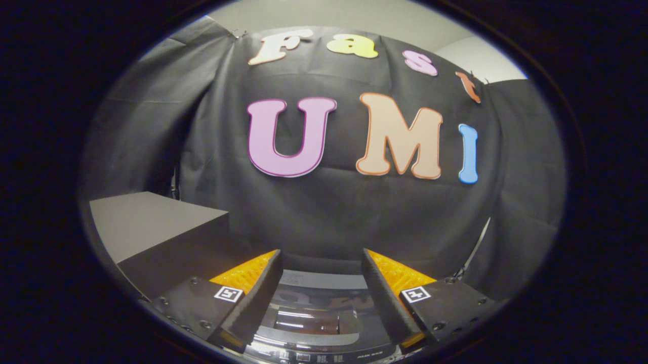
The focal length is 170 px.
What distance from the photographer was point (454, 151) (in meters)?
0.47

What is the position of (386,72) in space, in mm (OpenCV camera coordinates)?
(214, -487, 431)

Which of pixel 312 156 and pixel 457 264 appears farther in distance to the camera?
pixel 457 264

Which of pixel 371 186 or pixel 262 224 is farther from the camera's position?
pixel 262 224

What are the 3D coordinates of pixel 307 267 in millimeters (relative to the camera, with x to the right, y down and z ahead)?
(-77, 342, 556)

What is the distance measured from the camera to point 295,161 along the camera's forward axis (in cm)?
49.2

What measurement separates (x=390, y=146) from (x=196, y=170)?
69.4 centimetres

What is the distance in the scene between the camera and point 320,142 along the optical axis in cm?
46.5

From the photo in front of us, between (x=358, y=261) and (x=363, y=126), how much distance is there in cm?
52.1

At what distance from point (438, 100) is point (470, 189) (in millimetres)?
429

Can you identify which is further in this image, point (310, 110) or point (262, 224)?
point (262, 224)

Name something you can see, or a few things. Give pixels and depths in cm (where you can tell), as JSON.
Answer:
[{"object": "dark glossy lid", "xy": [314, 313]}, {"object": "black cloth wall", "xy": [324, 212], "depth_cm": 52.2}, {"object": "washing machine", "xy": [319, 351]}, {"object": "dark box-shaped block", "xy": [152, 233]}]

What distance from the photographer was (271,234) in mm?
551

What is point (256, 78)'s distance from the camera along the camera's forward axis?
1.460 feet

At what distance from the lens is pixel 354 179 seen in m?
0.49

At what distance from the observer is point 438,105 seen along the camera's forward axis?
17.48 inches

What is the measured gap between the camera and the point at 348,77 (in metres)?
0.43

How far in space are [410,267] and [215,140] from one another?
938 millimetres
